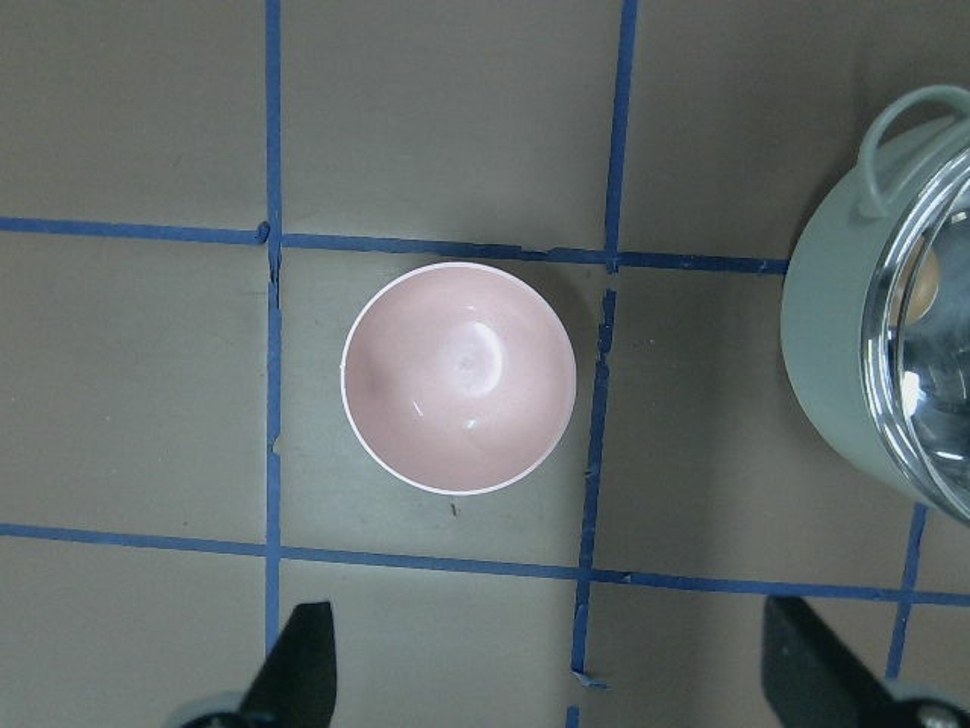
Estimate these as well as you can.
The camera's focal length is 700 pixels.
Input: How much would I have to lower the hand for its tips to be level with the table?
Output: around 352 mm
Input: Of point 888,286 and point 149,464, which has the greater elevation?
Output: point 888,286
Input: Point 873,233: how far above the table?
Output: around 107 mm
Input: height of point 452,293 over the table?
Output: around 20 mm
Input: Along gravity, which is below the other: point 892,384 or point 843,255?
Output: point 843,255
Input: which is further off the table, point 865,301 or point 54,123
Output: point 865,301
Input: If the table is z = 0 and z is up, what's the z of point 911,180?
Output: around 115 mm
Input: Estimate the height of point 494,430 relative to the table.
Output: around 16 mm
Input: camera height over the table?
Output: around 500 mm
